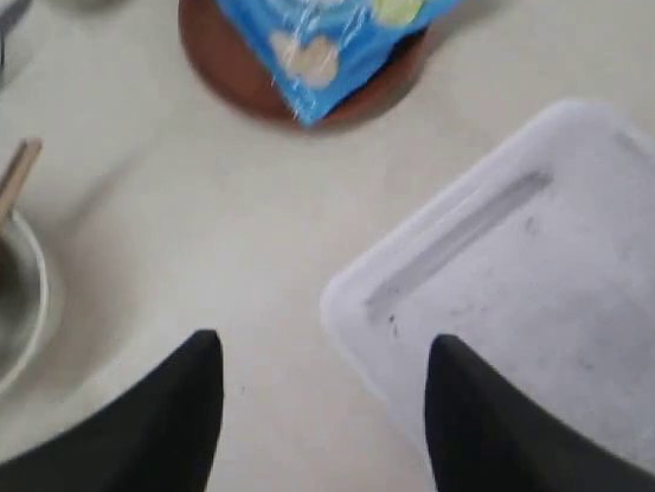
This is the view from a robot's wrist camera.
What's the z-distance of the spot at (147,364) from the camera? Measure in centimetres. It's about 34.1 cm away.
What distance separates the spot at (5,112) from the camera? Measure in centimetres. The depth is 37.9 cm.
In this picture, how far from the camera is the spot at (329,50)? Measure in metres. 0.305 m from the camera.
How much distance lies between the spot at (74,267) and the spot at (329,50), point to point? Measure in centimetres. The distance is about 20.2 cm.
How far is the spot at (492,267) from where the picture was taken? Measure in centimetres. 31.5 cm or so.
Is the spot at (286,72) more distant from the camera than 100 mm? Yes.
